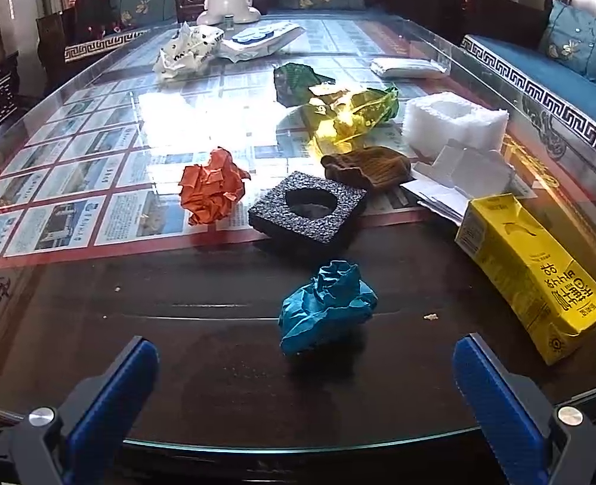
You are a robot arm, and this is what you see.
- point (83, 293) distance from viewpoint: 0.226 metres
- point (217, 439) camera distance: 0.160 metres
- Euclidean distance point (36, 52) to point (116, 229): 2.259 metres
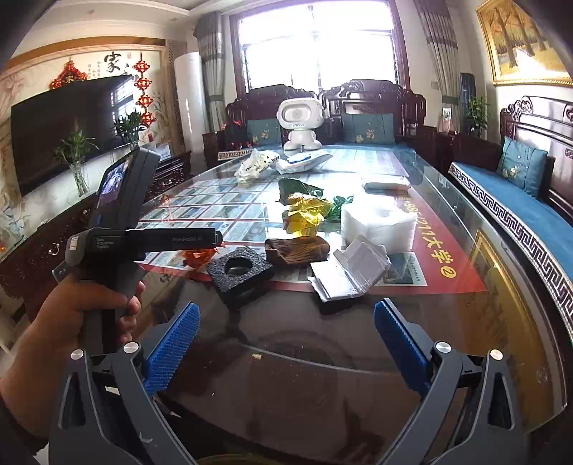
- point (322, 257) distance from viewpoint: 0.282 metres
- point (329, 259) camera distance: 0.282 metres
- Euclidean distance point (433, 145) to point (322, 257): 1.617 metres
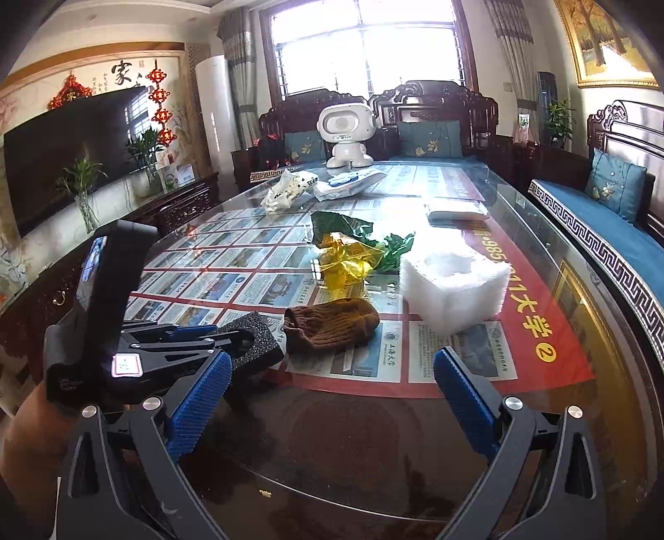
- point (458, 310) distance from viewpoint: 0.195 metres
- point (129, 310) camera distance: 0.311 metres
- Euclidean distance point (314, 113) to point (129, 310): 2.260 metres
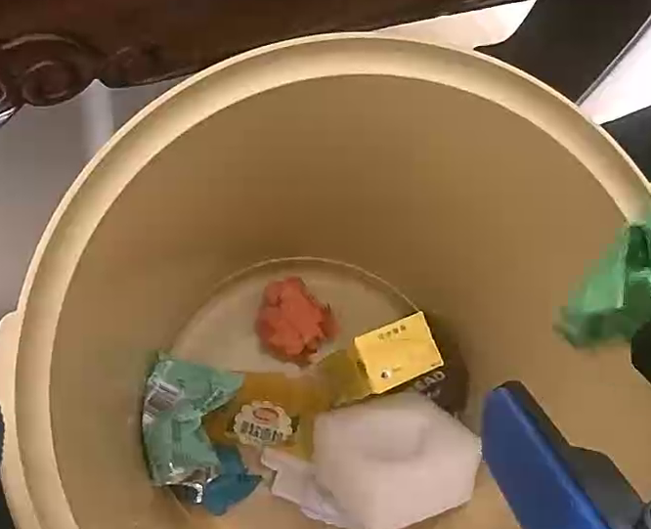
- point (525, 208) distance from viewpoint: 0.315 metres
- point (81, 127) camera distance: 0.485 metres
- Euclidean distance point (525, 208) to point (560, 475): 0.246 metres
